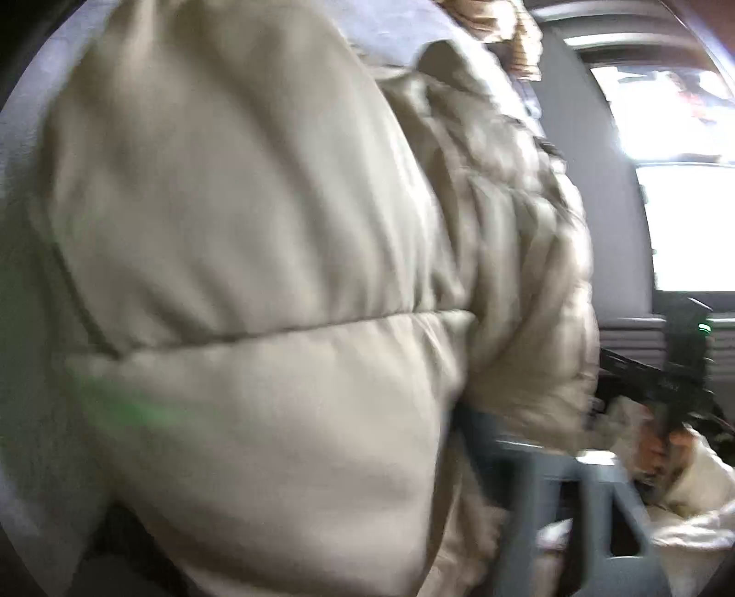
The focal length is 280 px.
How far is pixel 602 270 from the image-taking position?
0.856 meters

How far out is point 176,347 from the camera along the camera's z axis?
6.1cm

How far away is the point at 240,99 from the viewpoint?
0.054m

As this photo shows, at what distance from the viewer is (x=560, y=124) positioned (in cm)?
83.5

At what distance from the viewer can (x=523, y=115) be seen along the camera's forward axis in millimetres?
472

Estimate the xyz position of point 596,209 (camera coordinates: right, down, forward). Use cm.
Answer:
(93.7, -42.2, 82.8)

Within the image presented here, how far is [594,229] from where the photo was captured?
85.3cm

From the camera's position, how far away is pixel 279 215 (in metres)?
0.070

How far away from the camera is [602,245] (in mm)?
843

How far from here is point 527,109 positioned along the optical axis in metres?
0.507
